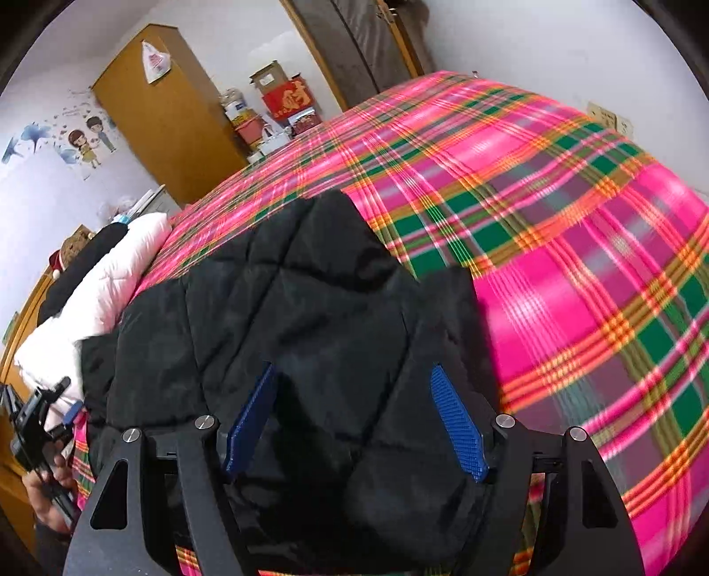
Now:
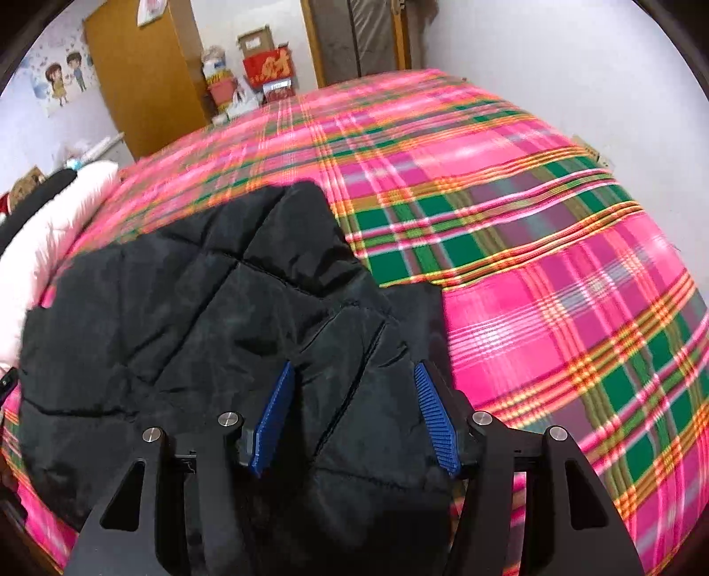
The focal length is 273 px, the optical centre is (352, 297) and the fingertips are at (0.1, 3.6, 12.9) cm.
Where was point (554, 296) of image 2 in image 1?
[579, 262]
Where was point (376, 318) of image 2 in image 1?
[414, 308]
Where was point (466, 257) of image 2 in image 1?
[495, 241]
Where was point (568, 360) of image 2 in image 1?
[601, 320]
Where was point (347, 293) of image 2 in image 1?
[386, 289]
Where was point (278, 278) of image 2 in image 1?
[320, 280]
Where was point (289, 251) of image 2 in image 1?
[326, 253]
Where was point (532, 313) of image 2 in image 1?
[561, 281]
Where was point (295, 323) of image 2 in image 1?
[340, 319]
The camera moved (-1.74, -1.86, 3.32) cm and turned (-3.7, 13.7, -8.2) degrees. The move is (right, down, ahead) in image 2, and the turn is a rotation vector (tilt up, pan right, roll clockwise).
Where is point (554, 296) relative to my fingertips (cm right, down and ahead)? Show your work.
Same point in image 1: (579, 262)
Lens distortion: too large to triangulate
Depth by eye ≈ 20.1 cm
Right of the camera ≈ 18.5 cm
Down from the camera ≈ 0.0 cm
From the fingertips = (right, down, depth) - fingertips = (18.5, 0.0, 20.1) - (0.1, 3.6, 12.9) = (18.4, -3.6, 7.2) cm
If I closed now, would that point be between the fingertips? no
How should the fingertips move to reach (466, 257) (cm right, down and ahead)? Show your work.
Same point in image 1: (495, 241)
Lens distortion: too large to triangulate
Depth by eye ≈ 24.9 cm
Right of the camera ≈ 11.2 cm
Down from the camera ≈ -3.9 cm
From the fingertips = (right, down, depth) - fingertips = (11.2, -3.9, 24.9) - (0.1, 3.6, 12.9) = (11.1, -7.5, 12.0) cm
If I closed now, would that point be between the fingertips? no
